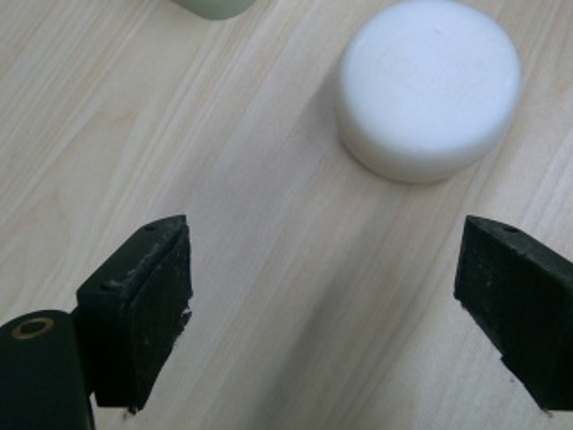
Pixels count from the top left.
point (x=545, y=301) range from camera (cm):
7.1
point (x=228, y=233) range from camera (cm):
17.2
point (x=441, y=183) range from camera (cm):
16.2
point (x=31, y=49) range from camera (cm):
20.8
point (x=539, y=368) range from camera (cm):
7.2
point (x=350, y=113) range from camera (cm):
13.9
